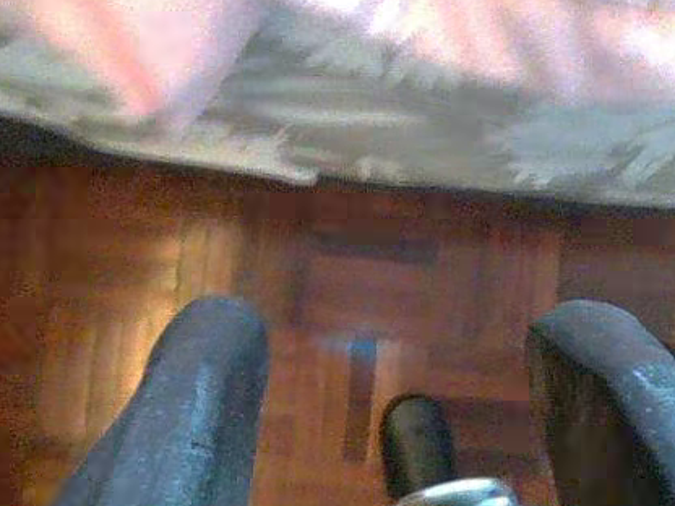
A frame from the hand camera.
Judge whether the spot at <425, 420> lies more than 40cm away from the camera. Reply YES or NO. YES
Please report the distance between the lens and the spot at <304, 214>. Maybe 66.7cm.
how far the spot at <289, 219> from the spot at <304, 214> Around 1.6cm.
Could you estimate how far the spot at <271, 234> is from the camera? Roughly 66.6cm from the viewpoint.
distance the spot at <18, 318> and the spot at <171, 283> Just about 15.8cm.
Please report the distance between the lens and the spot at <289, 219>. The camera is 66.7cm from the spot at <289, 219>.
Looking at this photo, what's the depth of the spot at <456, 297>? Estimated at 66.9cm.
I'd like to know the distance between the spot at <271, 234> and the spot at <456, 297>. 20.0cm or so.
